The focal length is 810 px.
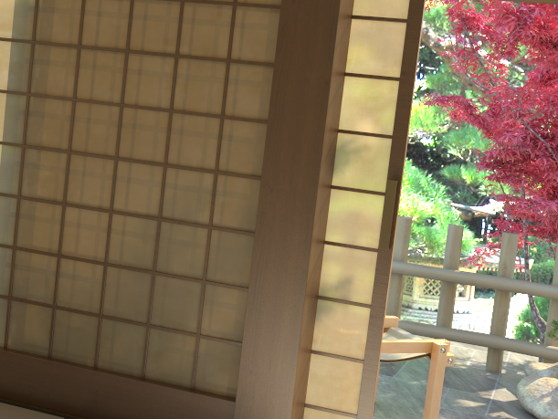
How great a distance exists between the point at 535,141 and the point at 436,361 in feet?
8.40

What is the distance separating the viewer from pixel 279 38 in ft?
11.3

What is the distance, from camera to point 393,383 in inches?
209

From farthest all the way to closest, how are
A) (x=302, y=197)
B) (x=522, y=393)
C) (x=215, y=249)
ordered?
(x=522, y=393) > (x=215, y=249) > (x=302, y=197)

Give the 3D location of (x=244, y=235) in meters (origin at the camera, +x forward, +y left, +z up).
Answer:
(3.63, 0.15, -0.12)

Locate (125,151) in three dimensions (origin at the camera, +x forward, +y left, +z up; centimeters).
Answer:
(381, 71, 27)

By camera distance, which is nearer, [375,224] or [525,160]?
[375,224]

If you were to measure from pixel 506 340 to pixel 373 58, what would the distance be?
3.04 m

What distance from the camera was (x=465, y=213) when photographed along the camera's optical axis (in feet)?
30.7

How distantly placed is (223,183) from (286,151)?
375 mm

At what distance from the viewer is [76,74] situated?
3.88 metres

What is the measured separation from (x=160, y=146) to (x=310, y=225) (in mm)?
835

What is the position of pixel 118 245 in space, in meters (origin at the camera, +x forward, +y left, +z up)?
(3.85, 0.75, -0.17)

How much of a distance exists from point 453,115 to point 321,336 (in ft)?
12.9

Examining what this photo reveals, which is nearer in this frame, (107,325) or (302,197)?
(302,197)

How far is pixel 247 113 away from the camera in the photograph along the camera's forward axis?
3.60m

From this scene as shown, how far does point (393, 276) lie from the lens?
20.1 ft

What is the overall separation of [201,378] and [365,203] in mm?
1102

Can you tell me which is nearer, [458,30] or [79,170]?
[79,170]

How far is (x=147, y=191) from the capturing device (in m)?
3.78

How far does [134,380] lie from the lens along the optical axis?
3.79 m

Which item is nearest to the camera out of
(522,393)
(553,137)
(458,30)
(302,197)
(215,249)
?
(302,197)

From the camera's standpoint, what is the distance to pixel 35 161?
157 inches
